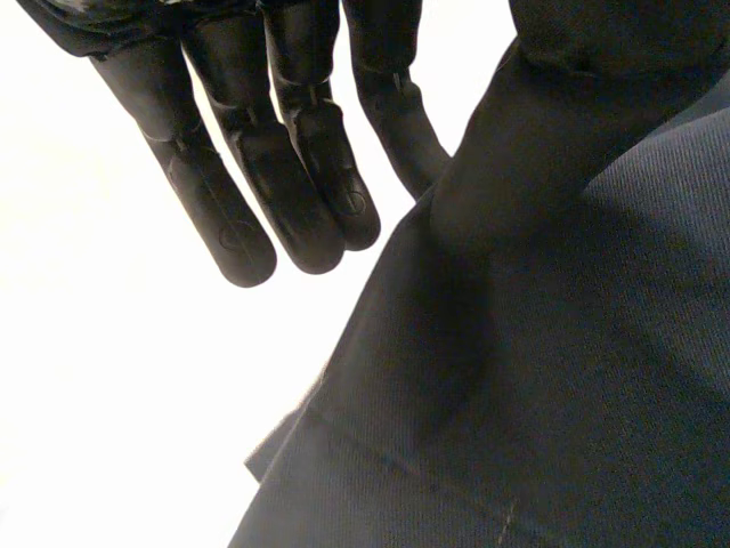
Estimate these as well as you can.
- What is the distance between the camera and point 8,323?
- Close to 53.9 centimetres.
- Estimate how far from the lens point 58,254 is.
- 54.9 centimetres or so.
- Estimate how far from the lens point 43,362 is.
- It's about 56.1 centimetres away.
